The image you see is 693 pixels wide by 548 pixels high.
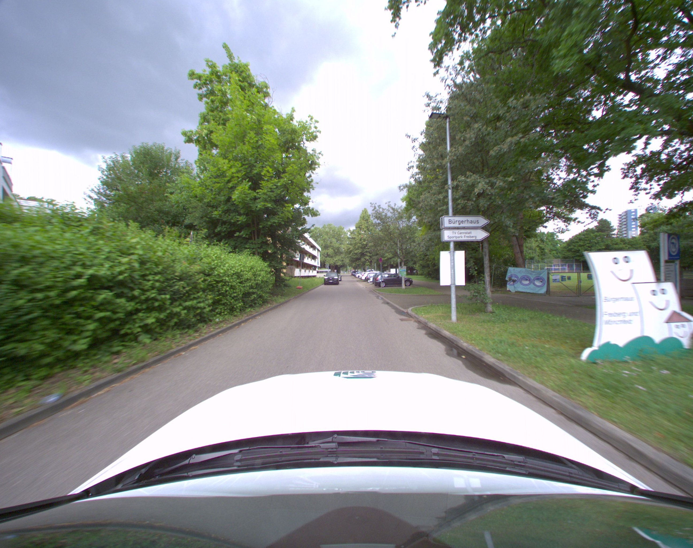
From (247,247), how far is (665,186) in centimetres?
1702

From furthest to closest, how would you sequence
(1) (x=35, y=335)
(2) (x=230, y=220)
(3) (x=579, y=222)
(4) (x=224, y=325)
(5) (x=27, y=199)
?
(3) (x=579, y=222), (2) (x=230, y=220), (4) (x=224, y=325), (5) (x=27, y=199), (1) (x=35, y=335)

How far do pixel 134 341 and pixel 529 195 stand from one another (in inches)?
391

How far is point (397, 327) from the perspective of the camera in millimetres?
7488

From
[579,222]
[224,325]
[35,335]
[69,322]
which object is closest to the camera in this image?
[35,335]

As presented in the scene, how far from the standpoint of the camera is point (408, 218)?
20.9 meters

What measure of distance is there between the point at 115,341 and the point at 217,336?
2.15m

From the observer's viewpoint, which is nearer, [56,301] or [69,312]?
[56,301]

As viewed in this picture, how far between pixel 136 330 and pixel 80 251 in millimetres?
1536

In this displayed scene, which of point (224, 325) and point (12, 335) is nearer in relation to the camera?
point (12, 335)

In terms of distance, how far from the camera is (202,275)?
689cm

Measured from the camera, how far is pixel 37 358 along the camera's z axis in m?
3.32

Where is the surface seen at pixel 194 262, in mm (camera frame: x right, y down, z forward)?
(-4225, -272, 6980)

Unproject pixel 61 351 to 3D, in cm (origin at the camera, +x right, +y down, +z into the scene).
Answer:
(-391, 105, 350)

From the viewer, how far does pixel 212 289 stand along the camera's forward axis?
7469 mm

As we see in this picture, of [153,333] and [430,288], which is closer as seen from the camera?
[153,333]

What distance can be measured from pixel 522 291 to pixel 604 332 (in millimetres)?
16476

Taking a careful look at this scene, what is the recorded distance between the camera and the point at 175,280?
19.5 ft

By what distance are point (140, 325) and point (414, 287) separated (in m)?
20.6

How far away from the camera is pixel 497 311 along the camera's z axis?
7.86 metres

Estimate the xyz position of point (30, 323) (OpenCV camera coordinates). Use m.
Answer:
(-3.85, 0.60, 3.12)

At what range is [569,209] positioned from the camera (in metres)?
19.2

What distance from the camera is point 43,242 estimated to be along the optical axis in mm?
3478
